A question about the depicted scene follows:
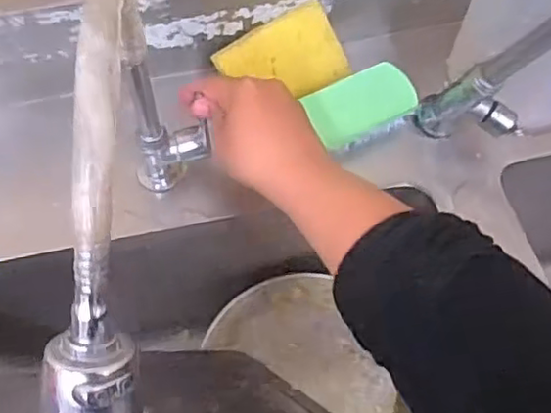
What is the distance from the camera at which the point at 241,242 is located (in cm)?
67.0

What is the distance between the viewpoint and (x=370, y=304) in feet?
1.250

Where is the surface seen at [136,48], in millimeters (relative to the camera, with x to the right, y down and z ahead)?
(-89, -101, 402)

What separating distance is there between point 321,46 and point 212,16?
0.096 metres

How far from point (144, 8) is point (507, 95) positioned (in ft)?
0.982

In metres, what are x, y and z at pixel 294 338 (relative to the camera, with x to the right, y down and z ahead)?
(0.016, 0.132, 0.659)

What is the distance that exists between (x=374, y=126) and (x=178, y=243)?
0.747 ft

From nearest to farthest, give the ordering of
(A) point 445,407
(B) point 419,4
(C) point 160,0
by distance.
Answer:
(A) point 445,407 < (C) point 160,0 < (B) point 419,4

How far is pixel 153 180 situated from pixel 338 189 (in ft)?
0.642

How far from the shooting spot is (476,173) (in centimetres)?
57.7

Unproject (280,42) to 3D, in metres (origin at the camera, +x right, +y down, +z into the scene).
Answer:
(0.003, -0.139, 0.550)

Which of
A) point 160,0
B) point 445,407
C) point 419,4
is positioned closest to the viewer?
point 445,407

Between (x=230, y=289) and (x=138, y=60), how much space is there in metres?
0.318

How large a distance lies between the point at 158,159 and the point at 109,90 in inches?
9.81

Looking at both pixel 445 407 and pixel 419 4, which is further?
pixel 419 4

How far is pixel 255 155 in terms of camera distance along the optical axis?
0.442 m

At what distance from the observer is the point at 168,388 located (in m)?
0.464

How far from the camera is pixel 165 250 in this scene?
25.75 inches

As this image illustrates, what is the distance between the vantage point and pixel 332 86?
573 mm

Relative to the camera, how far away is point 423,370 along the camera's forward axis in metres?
0.358

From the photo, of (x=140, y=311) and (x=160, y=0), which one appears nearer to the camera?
(x=160, y=0)

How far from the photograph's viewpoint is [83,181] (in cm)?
27.5
